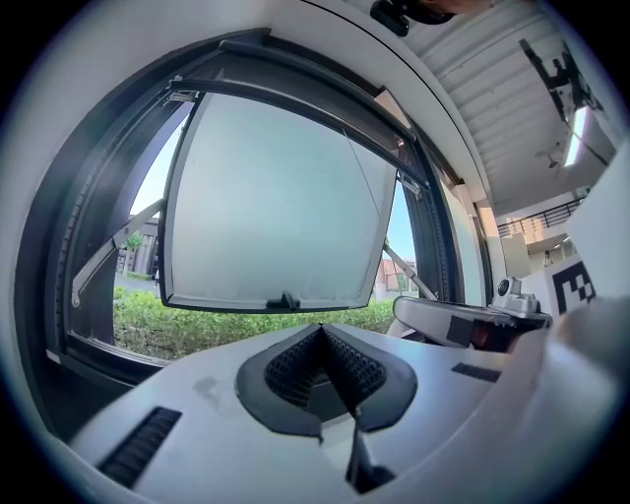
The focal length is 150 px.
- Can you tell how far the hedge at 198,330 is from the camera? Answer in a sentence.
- Measured from the camera, the hedge at 198,330 is 83.0cm away.
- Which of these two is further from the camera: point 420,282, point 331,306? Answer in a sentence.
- Of the pair point 420,282 and point 331,306, the one farther out is point 331,306.
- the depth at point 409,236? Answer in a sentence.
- Point 409,236 sits 54.2cm from the camera.
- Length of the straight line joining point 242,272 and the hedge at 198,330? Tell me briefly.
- Straight-line distance, point 242,272 to the hedge at 198,330: 89.3cm.
